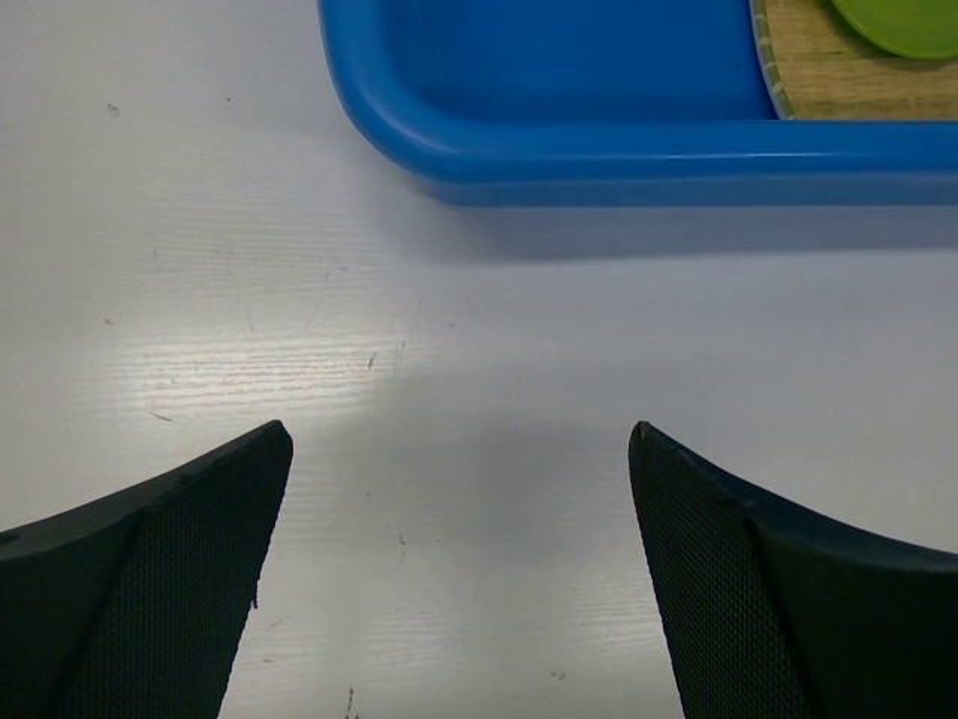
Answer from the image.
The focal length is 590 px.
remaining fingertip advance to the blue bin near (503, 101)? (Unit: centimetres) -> Close to 25.8 centimetres.
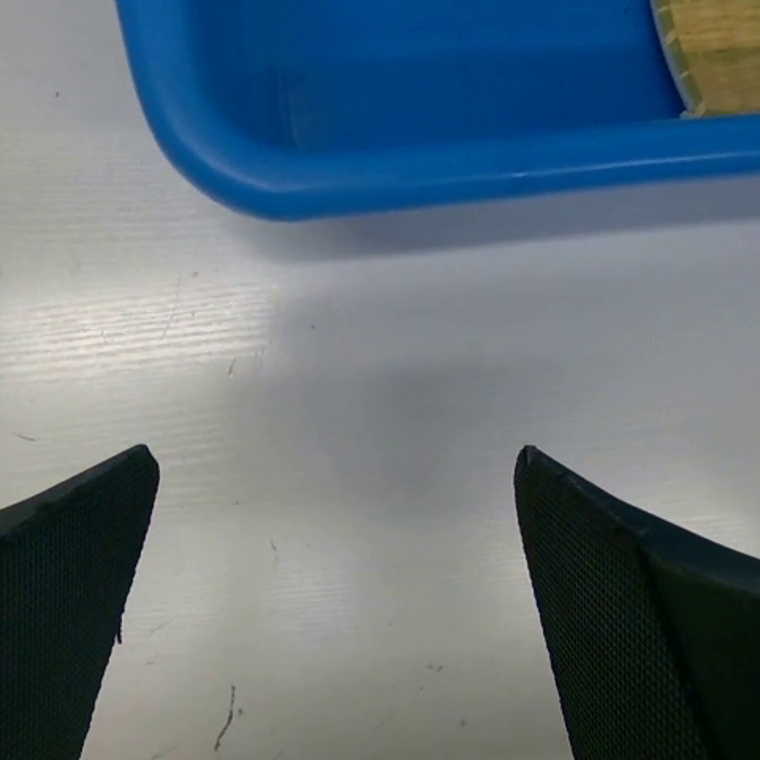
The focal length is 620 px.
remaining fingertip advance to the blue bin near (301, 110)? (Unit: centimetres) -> Close to 23.9 centimetres.
